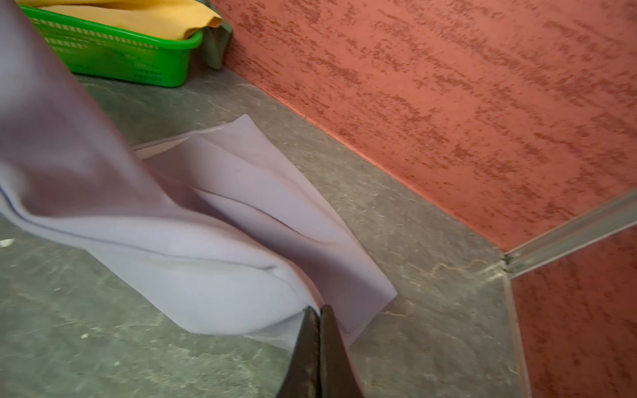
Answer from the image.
what is distance of point x=165, y=347 to the camera
=> Somewhere near 21.6cm.
what is distance of point x=247, y=370 to the camera
=> Somewhere near 22.6cm.
what is distance of point x=471, y=164 to the camera
=> Somewhere near 45.2cm.
what is distance of point x=159, y=63 to the camera
=> Somewhere near 39.4cm.
what is distance of point x=559, y=382 to the camera
=> Somewhere near 34.2cm.
